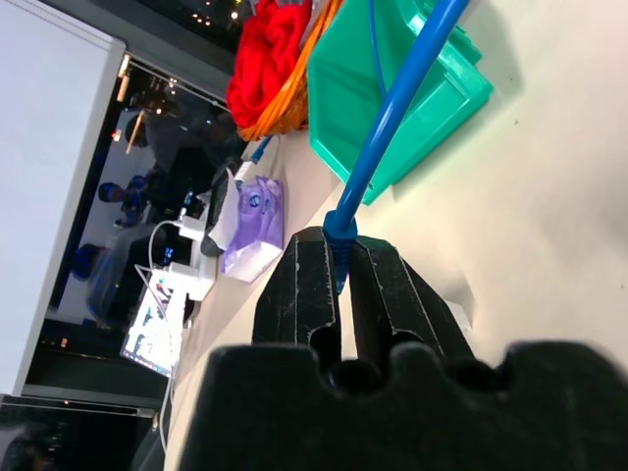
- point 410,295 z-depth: 74 millimetres
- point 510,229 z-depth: 205 millimetres
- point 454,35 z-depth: 260 millimetres
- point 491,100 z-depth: 241 millimetres
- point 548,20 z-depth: 221 millimetres
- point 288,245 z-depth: 89 millimetres
